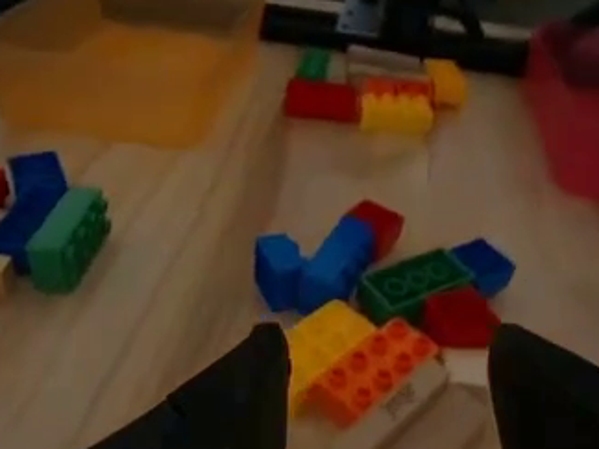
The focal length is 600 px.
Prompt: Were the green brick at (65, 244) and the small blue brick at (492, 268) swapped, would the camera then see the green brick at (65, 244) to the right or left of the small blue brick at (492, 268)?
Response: right

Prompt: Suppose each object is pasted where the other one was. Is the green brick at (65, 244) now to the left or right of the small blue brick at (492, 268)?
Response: right

